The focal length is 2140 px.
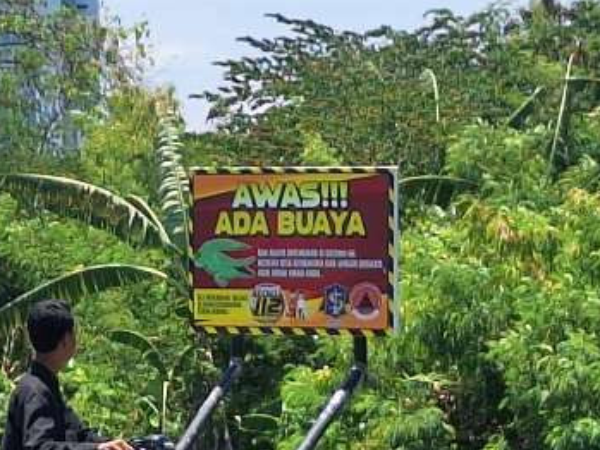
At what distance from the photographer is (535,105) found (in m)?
26.1

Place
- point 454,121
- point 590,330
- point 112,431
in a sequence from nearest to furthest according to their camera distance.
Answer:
point 590,330 < point 112,431 < point 454,121

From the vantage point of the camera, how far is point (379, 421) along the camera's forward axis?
14.3 m

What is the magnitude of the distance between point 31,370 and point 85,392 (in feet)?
30.5

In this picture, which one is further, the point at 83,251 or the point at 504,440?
the point at 83,251

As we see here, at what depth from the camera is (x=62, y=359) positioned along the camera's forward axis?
27.8 ft

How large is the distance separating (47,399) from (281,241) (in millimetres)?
3446

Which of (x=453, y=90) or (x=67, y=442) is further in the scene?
(x=453, y=90)

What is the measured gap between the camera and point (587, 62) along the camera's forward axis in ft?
96.9

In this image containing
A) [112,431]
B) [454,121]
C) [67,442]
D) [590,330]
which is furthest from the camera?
[454,121]

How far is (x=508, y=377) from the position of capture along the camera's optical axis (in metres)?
13.7

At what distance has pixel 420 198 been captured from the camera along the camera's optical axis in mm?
20358

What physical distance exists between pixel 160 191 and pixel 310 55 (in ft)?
47.7

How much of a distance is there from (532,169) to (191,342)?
3.41 metres

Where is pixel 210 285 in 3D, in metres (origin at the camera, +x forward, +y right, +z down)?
(11.65, -0.49, 0.33)

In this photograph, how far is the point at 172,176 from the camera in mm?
19669

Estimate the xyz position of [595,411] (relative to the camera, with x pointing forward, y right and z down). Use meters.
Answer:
(13.11, 1.78, 1.13)

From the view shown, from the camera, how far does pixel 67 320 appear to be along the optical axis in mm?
8488

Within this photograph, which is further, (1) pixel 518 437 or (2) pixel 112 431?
(2) pixel 112 431

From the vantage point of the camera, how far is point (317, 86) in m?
29.8

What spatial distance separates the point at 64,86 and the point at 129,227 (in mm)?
9653

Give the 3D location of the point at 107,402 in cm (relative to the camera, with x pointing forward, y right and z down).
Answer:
(1800, -162, 150)

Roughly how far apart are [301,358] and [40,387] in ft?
35.6
